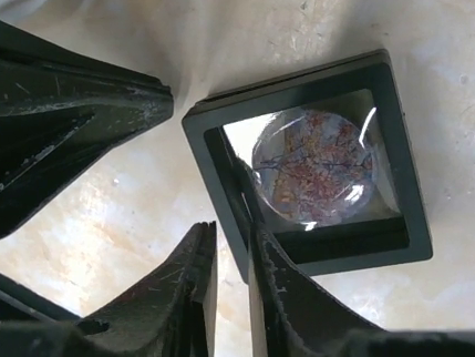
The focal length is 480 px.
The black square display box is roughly 69 mm across.
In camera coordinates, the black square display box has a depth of 161 mm.
